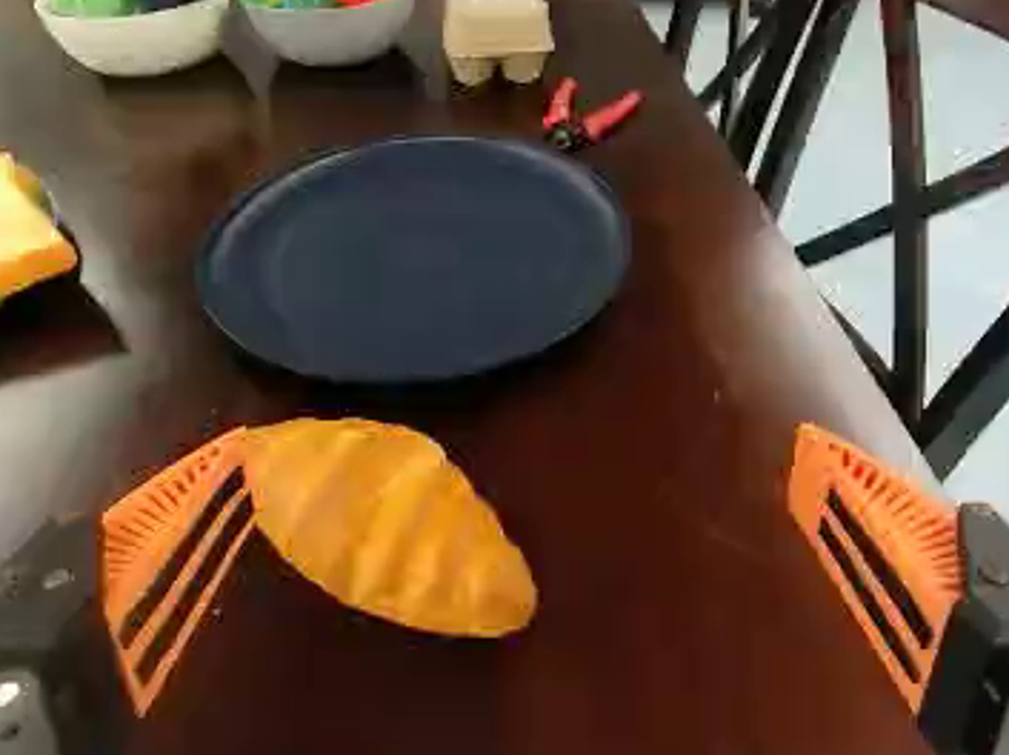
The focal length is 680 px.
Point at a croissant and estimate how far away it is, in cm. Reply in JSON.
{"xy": [367, 504], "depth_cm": 24.3}
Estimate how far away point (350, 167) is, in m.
0.502
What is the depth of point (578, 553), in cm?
27.5
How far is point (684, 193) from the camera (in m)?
0.492
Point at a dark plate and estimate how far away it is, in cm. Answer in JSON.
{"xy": [430, 255], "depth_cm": 43.2}
